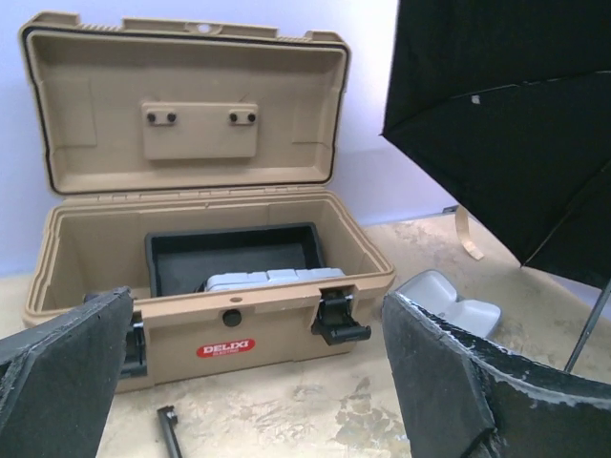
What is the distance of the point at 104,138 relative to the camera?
58.7cm

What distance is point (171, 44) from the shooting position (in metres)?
0.541

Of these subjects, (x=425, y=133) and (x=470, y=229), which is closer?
(x=425, y=133)

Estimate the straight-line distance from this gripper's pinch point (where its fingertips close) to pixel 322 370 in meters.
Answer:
0.500

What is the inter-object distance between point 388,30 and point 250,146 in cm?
34.1

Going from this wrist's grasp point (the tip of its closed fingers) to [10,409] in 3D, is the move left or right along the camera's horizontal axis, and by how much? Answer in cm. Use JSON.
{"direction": "left", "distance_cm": 3.9}

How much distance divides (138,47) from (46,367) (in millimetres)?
549

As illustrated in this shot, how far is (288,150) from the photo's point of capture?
70.4 centimetres

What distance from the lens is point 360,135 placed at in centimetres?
85.2

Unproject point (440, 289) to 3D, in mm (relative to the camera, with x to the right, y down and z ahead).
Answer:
(249, 113, 779)

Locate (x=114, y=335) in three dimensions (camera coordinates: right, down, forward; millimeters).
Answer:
(-61, 34, 126)

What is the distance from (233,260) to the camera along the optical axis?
0.673 metres

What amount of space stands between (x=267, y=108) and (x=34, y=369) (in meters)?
0.612

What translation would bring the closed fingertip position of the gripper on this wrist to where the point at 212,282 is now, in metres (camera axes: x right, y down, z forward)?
(-0.100, 0.042, 0.362)

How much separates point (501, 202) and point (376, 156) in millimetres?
265

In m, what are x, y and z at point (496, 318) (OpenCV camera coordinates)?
(0.319, 0.150, 0.705)

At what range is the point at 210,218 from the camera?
645mm

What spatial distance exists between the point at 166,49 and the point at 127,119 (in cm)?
11.7

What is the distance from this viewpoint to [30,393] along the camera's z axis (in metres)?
0.081

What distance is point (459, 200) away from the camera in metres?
0.843

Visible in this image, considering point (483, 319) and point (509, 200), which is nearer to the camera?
point (483, 319)

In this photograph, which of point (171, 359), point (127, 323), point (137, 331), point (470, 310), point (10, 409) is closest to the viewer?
point (10, 409)

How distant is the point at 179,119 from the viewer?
0.595m

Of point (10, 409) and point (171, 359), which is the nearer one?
point (10, 409)

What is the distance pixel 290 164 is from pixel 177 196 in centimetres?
20.5

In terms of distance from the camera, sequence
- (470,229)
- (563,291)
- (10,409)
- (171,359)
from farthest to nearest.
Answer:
(470,229), (563,291), (171,359), (10,409)

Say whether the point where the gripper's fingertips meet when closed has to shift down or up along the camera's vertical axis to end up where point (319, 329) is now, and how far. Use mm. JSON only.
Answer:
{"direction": "down", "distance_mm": 99}
